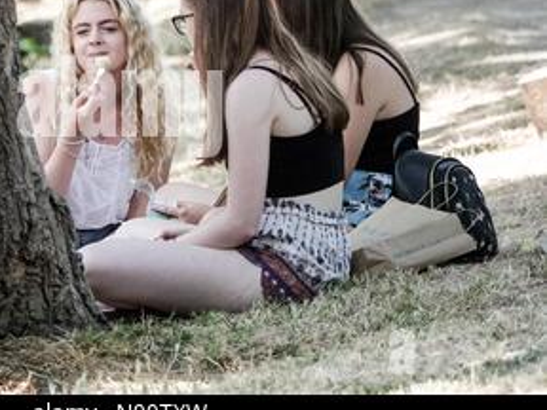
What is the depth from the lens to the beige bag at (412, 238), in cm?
1194.4
